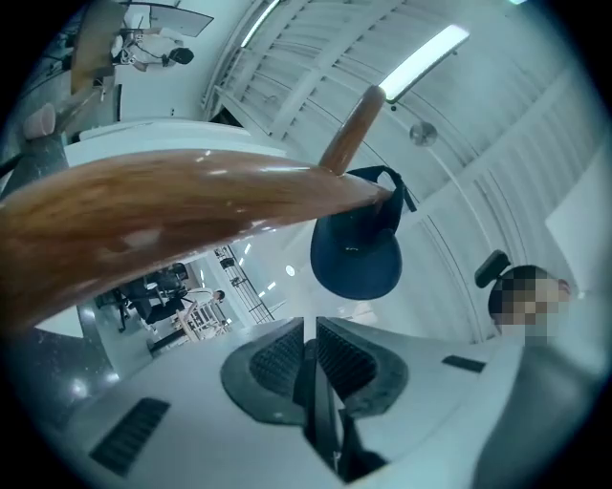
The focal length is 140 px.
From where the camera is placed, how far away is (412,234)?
1.287 metres

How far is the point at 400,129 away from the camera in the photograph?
3.302ft

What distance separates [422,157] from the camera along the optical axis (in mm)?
995

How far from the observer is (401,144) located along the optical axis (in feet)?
3.490

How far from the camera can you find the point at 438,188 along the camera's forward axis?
1002 mm

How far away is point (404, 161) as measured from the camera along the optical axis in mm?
1110

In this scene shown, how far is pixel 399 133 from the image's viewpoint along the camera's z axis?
3.371ft

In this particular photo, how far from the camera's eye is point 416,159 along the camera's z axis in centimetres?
103.5

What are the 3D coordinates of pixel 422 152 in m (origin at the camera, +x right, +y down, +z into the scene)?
(1.042, -0.876, 0.977)

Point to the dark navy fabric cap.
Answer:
[356,244]

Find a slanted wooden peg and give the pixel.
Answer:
[349, 135]
